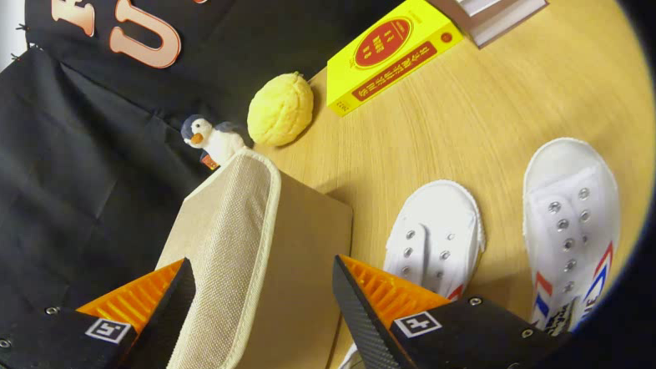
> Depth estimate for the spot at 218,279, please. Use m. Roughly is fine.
about 0.19 metres
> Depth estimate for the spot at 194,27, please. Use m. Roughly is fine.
about 0.63 metres
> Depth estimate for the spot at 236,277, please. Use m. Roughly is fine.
about 0.19 metres
